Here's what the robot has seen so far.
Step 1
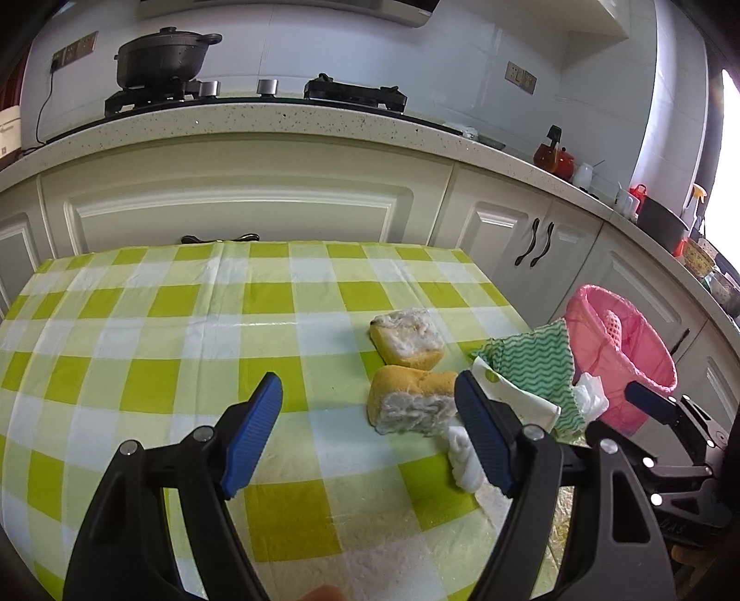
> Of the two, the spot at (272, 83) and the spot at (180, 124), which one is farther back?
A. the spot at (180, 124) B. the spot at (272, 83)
B
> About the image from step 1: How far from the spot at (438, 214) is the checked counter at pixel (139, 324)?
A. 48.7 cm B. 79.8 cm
A
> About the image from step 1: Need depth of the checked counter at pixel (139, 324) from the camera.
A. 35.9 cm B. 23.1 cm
B
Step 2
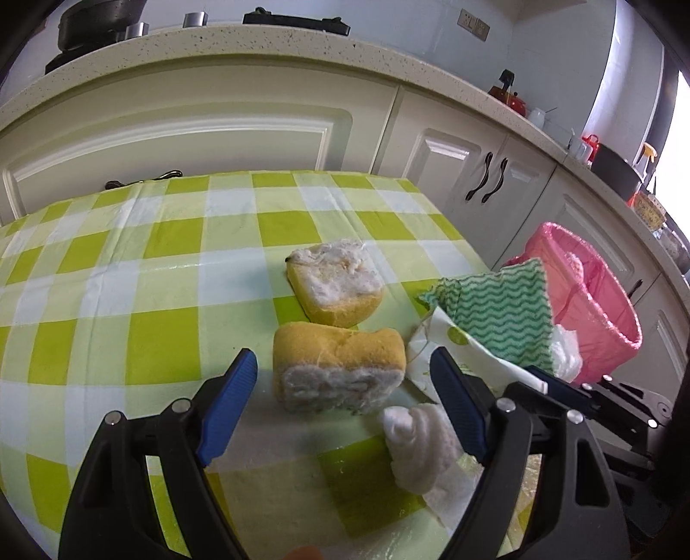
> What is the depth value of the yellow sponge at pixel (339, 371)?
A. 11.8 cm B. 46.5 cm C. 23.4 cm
A
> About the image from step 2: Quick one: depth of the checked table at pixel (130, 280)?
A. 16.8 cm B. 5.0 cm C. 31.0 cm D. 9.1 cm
A
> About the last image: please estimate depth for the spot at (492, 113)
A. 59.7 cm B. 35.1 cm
B
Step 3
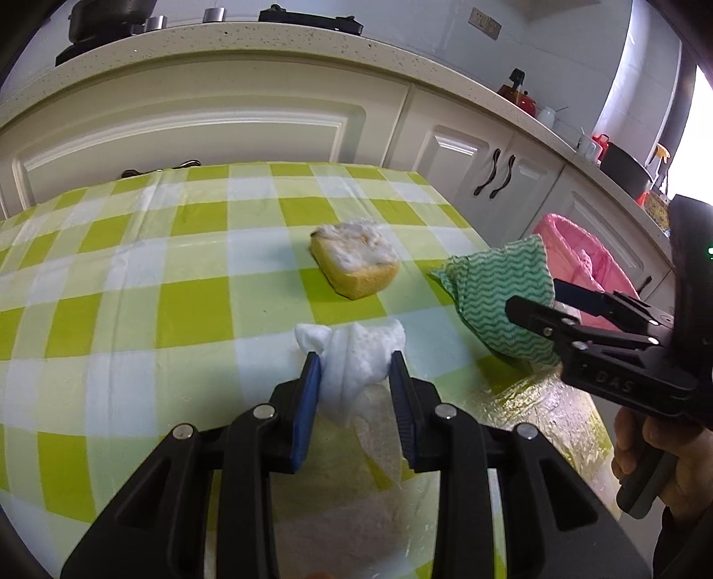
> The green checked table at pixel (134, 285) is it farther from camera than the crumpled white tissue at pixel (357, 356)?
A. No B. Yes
B
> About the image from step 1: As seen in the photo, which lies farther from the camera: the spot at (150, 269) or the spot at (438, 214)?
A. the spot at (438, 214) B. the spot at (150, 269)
A
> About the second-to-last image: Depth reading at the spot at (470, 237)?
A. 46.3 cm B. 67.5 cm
B
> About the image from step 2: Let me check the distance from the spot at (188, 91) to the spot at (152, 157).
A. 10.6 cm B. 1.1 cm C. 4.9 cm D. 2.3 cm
A
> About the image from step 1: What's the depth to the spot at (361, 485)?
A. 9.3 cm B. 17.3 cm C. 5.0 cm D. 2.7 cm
B
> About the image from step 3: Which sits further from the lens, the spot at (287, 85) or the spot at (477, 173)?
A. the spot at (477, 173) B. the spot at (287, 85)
A
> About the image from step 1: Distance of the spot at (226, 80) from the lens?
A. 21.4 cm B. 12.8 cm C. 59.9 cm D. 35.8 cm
C
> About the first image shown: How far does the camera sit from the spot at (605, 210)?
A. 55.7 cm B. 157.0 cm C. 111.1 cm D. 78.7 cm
A
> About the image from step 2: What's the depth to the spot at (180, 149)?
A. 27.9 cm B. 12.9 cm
A
